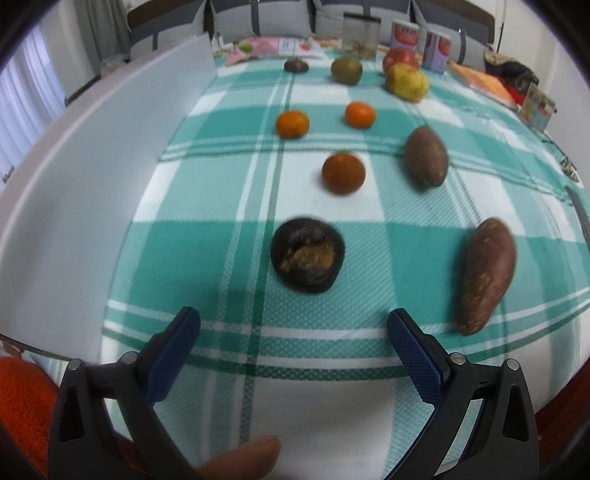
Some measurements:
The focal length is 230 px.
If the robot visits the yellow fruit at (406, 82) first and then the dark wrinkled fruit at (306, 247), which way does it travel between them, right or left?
Left
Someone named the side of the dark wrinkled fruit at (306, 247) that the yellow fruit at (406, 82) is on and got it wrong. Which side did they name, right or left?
Left
